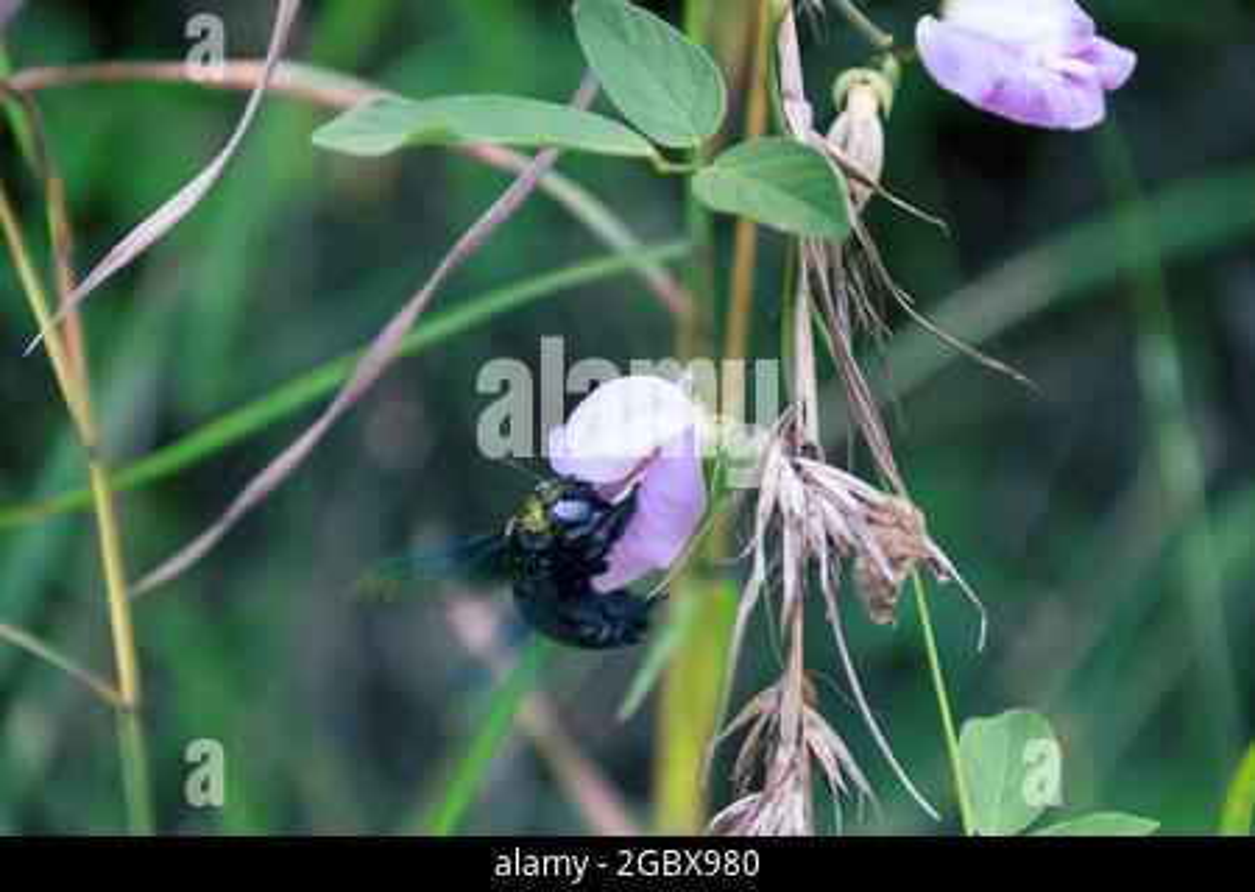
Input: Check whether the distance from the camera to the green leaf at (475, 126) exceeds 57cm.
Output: No
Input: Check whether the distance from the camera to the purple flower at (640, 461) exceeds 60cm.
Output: No
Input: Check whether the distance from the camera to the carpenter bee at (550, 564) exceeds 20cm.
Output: Yes
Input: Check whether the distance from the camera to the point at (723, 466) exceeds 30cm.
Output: Yes
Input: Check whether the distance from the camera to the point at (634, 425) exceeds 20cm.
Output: Yes
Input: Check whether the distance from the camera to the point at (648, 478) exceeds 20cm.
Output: Yes
